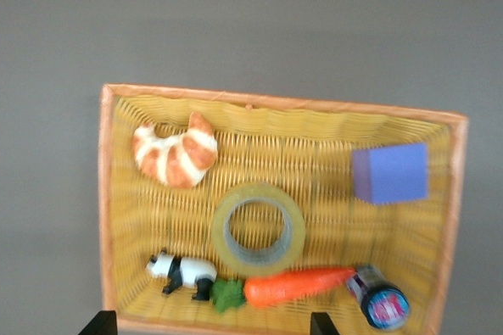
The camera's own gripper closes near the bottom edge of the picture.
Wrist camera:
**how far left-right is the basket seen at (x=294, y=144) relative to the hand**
8.7 cm to the right

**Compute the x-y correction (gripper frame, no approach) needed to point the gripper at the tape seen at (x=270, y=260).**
5.4 cm to the right, 2.4 cm down

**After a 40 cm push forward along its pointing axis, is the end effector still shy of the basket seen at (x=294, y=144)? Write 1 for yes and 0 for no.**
0

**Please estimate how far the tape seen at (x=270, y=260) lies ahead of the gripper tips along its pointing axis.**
23.8 cm

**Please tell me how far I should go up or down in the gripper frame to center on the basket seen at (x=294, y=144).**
11.9 cm up

